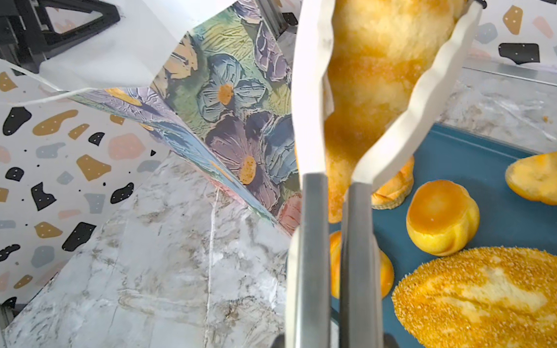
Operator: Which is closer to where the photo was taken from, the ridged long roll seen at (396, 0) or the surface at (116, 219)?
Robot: The ridged long roll seen at (396, 0).
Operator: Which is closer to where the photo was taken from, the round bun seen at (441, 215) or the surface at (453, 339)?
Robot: The surface at (453, 339).
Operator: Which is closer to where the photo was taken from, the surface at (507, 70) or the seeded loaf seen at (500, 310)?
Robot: The seeded loaf seen at (500, 310).
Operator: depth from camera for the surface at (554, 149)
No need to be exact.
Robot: 34 cm.
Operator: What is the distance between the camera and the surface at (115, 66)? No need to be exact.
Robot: 40 cm.
